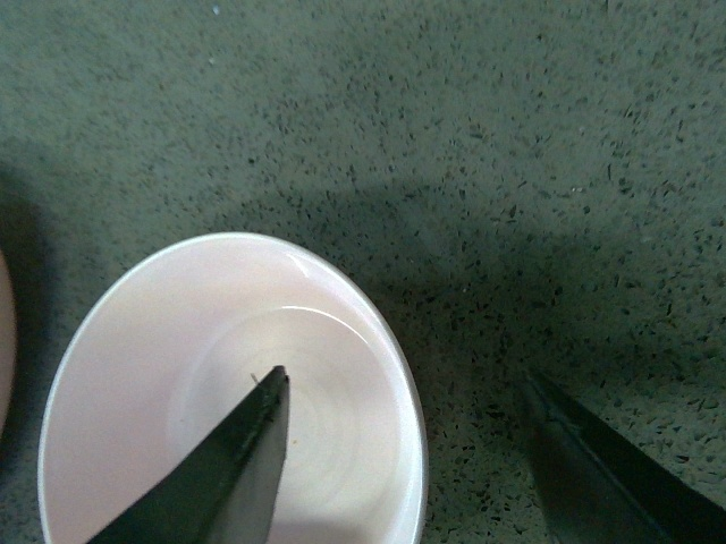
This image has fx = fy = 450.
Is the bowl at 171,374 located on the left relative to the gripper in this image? Yes.
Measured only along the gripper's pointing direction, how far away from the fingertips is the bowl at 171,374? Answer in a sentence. Along the gripper's pointing direction, the bowl at 171,374 lies ahead of the fingertips by 48 millimeters.
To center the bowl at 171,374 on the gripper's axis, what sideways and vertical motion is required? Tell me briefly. It's 78 millimeters left and 43 millimeters down.
